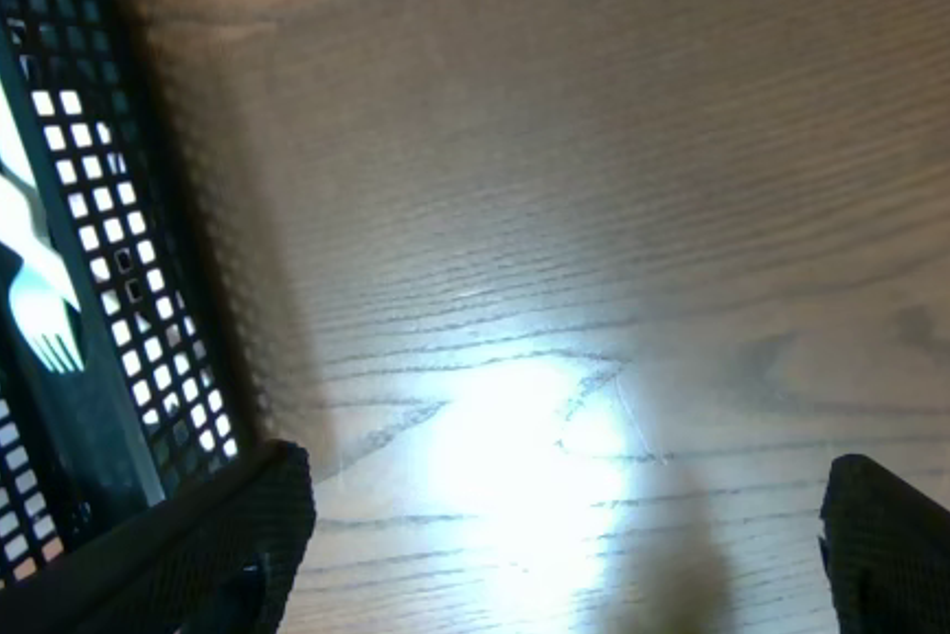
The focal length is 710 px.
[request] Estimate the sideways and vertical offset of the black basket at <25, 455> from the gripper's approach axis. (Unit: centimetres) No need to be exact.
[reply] left: 26, down: 16
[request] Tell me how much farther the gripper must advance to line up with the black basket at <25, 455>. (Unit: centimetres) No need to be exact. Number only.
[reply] 19
